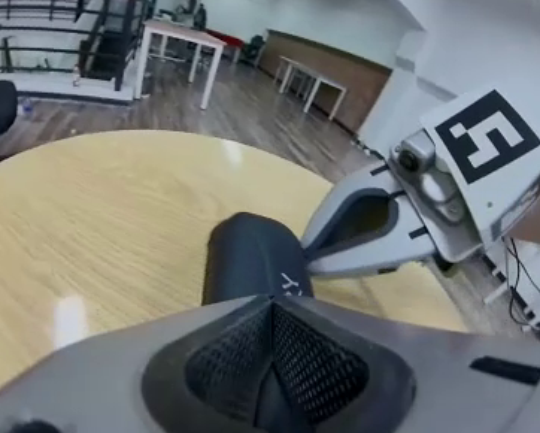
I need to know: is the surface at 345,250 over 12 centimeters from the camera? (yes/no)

Yes

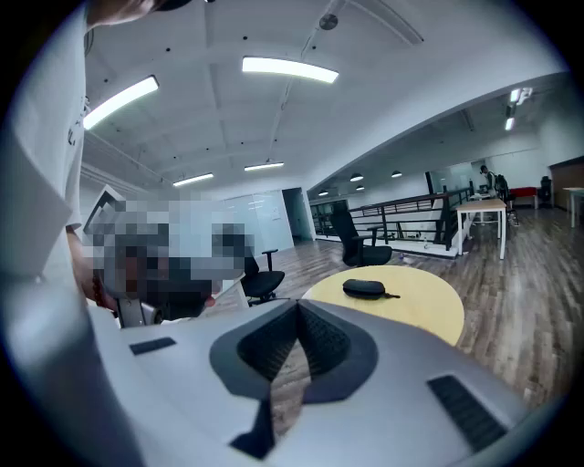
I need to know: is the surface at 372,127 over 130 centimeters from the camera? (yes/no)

Yes

